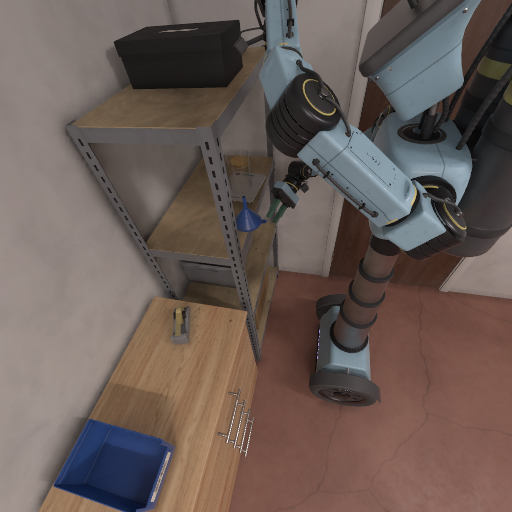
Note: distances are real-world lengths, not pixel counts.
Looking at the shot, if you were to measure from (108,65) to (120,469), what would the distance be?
3.933 ft

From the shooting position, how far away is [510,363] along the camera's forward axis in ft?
5.229

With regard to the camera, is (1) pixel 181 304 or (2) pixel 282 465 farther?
(2) pixel 282 465

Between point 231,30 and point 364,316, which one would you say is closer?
point 231,30

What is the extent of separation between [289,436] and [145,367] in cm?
95.9

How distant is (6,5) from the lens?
546 millimetres

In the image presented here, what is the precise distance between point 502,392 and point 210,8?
238.1 centimetres

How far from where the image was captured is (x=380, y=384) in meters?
1.581

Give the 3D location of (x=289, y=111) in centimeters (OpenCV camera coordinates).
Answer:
(5.0, -21.5, 39.5)

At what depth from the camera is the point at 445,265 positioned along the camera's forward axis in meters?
1.769

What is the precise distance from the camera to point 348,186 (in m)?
0.456

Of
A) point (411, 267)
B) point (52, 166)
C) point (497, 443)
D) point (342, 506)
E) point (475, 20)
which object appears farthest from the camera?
point (411, 267)

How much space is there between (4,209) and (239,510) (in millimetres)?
1569

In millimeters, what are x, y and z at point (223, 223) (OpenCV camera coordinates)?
(-100, -100, 822)

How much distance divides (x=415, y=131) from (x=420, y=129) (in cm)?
1.2

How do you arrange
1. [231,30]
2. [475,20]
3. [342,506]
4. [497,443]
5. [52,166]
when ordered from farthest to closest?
[497,443], [342,506], [475,20], [231,30], [52,166]

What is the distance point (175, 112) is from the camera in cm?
68.2

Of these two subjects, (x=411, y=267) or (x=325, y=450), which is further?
(x=411, y=267)

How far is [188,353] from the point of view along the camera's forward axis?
982mm

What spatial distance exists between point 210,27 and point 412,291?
1986 millimetres

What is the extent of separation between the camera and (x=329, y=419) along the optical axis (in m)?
1.488

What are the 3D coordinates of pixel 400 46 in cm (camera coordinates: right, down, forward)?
(22.3, -32.3, 41.0)

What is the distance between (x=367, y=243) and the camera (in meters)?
1.775
